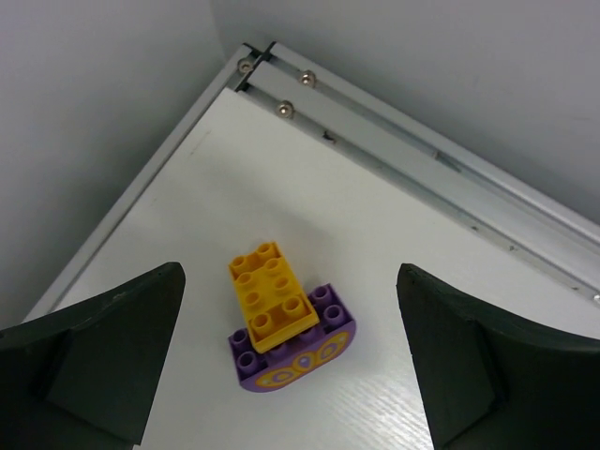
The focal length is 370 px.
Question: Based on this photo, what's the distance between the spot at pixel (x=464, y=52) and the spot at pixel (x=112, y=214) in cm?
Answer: 23 cm.

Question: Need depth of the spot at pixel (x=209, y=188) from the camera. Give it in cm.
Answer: 23 cm.

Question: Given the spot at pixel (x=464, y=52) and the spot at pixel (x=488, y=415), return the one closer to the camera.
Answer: The spot at pixel (x=488, y=415).

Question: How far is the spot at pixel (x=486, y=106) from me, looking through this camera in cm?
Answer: 23 cm.

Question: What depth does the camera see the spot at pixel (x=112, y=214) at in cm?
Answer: 23 cm.

